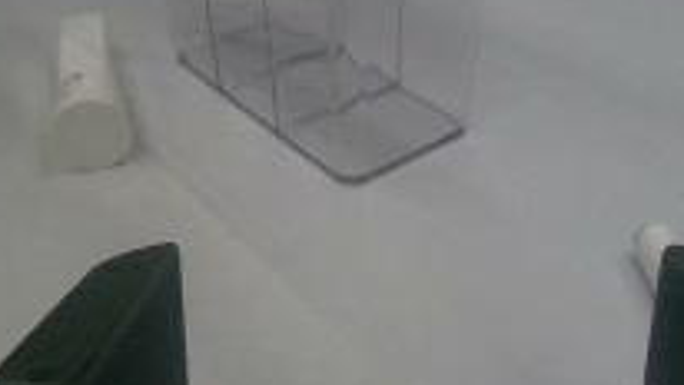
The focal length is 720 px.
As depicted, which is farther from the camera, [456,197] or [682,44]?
[682,44]

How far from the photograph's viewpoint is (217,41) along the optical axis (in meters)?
0.275

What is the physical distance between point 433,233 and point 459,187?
26 millimetres

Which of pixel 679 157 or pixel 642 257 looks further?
pixel 679 157

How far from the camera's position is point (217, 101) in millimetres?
293

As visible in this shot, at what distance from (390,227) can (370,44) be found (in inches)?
2.22

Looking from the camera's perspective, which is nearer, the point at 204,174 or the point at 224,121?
the point at 204,174

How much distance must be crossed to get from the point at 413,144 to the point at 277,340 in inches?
3.88

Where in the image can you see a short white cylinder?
(84, 94)

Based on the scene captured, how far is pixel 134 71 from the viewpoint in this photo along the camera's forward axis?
31.2 centimetres

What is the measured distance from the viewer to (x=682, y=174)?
0.825 feet

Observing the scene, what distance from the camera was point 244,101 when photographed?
0.280 m

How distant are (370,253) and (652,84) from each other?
6.18 inches

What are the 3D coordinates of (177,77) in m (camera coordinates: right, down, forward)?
(-0.069, -0.048, 0.308)

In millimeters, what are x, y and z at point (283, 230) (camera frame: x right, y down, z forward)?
(-18, 12, 228)

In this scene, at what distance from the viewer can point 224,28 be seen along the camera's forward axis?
26.7cm

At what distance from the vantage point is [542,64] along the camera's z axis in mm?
315

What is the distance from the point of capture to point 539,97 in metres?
0.293
